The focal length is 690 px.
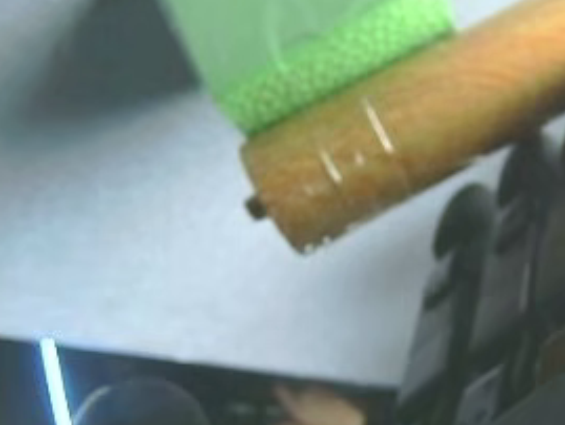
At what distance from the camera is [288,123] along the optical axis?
161mm

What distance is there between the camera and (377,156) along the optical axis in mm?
154

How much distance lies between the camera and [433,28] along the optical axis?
0.157m

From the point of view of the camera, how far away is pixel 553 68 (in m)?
0.146

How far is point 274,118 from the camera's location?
0.536ft

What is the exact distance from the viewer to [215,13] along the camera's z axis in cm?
16.9

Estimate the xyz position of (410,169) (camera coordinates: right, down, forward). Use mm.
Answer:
(28, -10, 155)

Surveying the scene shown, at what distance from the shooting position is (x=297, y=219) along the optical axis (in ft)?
0.523

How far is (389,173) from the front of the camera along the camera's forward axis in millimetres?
155

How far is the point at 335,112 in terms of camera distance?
158 millimetres
